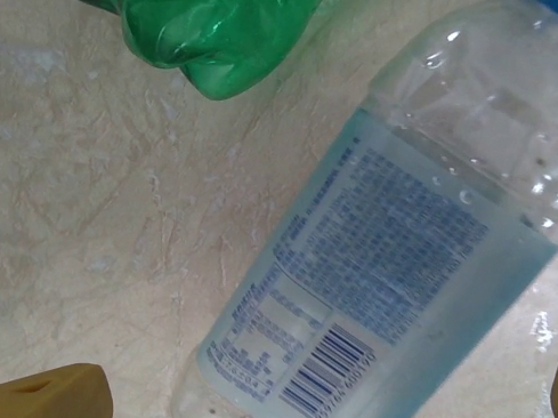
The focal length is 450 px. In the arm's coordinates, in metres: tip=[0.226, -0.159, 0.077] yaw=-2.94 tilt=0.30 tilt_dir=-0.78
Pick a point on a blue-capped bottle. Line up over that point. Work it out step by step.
Blue-capped bottle: at (293, 347)
Going straight down, the gripper lands at: (330, 365)
Offset right in the picture ≈ -0.009 m
Offset up in the picture ≈ 0.003 m
Picture right, in the arm's axes = (cos(yaw), sin(yaw)) = (cos(-2.94), sin(-2.94)) = (-0.980, -0.200)
Picture up, in the arm's axes = (-sin(yaw), cos(yaw)) = (0.200, -0.980)
Move = offset right * picture right + offset up * picture up = -0.009 * (-0.980, -0.200) + 0.003 * (0.200, -0.980) = (0.009, -0.001) m
Target = tip + move = (0.226, -0.159) + (0.009, -0.001) = (0.235, -0.160) m
Length of the move = sqrt(0.009^2 + (-0.001)^2) = 0.009 m
Lined up before moving (within 0.02 m)? 0.009 < 0.02, so yes
